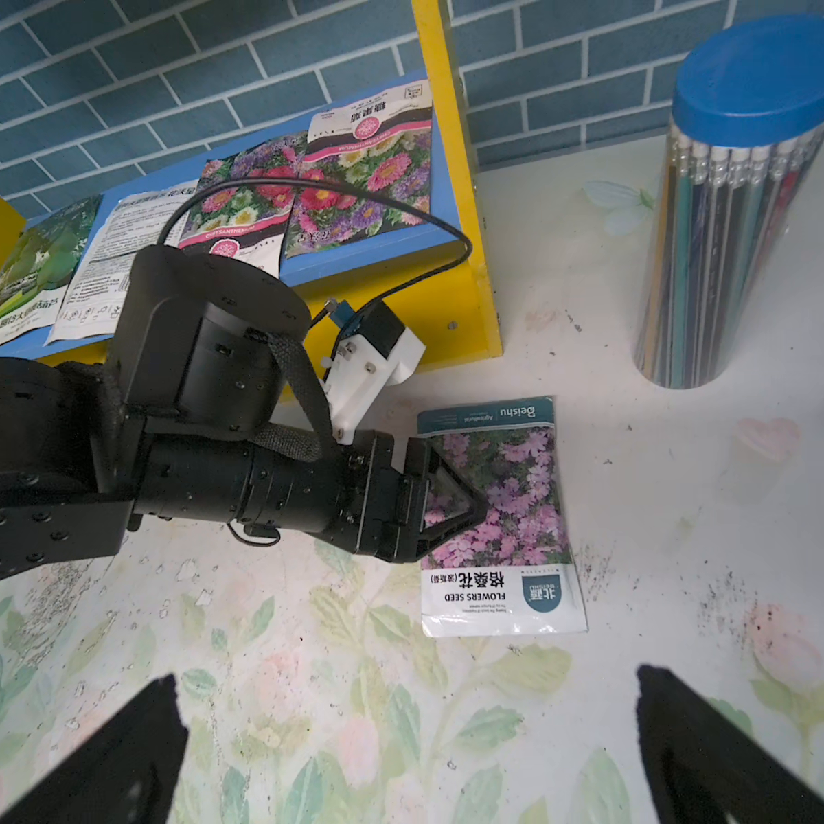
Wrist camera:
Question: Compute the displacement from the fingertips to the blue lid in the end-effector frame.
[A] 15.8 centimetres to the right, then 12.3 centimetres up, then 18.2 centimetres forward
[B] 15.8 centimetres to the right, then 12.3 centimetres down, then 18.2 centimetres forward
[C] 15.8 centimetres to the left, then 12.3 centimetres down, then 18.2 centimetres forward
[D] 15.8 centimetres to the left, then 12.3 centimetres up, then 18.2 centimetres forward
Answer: [A] 15.8 centimetres to the right, then 12.3 centimetres up, then 18.2 centimetres forward

